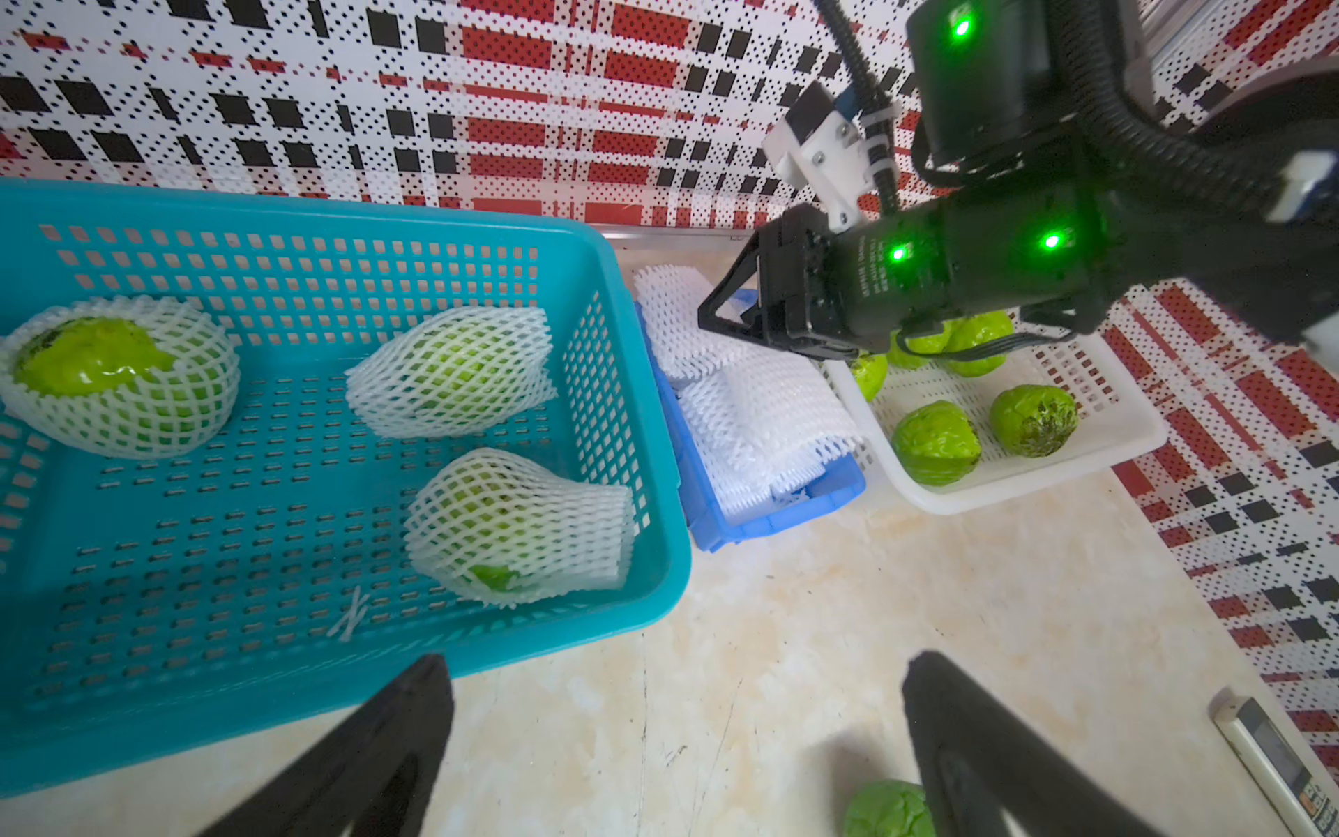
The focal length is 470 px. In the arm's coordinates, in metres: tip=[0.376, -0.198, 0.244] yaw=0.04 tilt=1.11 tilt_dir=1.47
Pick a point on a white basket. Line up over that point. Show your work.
White basket: at (1015, 485)
Spot straight below the gripper: (568, 738)
Offset right in the image: about 0.290 m
Offset up in the image: about 0.142 m
Image right, in the arm's axes = (cos(yaw), sin(yaw)) = (cos(0.04), sin(0.04)) = (0.999, 0.040)
Image up, in the arm's axes = (-sin(yaw), cos(yaw)) = (-0.040, 0.999)
Move = offset right * image right + offset up * image up = 0.290 * (0.999, 0.040) + 0.142 * (-0.040, 0.999) = (0.284, 0.153) m
Goal = tip + move = (0.376, -0.198) + (0.284, 0.153) = (0.660, -0.045) m
Length of the move = sqrt(0.284^2 + 0.153^2) = 0.323 m
Lined up before moving (within 0.02 m)? 0.323 >= 0.02, so no
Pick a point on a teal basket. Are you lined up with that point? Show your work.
Teal basket: at (291, 211)
Spot straight below the gripper: (568, 738)
Offset right in the image: about -0.201 m
Offset up in the image: about 0.233 m
Image right, in the arm's axes = (cos(yaw), sin(yaw)) = (cos(0.04), sin(0.04)) = (0.999, 0.040)
Image up, in the arm's axes = (-sin(yaw), cos(yaw)) = (-0.040, 0.999)
Move = offset right * image right + offset up * image up = -0.201 * (0.999, 0.040) + 0.233 * (-0.040, 0.999) = (-0.210, 0.225) m
Goal = tip + move = (0.376, -0.198) + (-0.210, 0.225) = (0.166, 0.027) m
Length of the move = sqrt((-0.210)^2 + 0.225^2) = 0.308 m
Lined up (within 0.02 m)? 0.308 >= 0.02, so no
